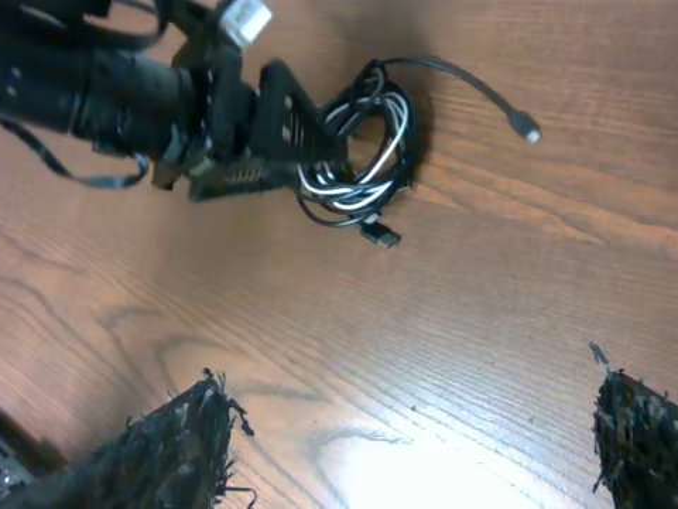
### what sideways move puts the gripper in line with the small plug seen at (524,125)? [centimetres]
The side-to-side move that centers the gripper on the small plug seen at (524,125) is 9.2 centimetres to the right.

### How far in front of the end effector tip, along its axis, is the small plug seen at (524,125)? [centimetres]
Depth-wise, along the approach, the small plug seen at (524,125) lies in front of the fingers by 29.0 centimetres.

